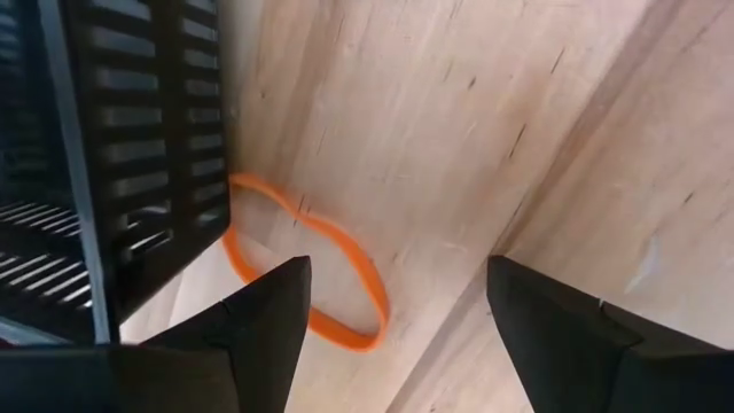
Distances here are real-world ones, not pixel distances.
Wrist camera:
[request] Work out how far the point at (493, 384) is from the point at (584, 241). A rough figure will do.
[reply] Around 50mm
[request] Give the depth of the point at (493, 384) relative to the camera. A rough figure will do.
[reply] Around 109mm
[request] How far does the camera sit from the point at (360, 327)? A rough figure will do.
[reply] Around 117mm
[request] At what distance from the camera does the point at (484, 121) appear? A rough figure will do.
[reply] Around 91mm
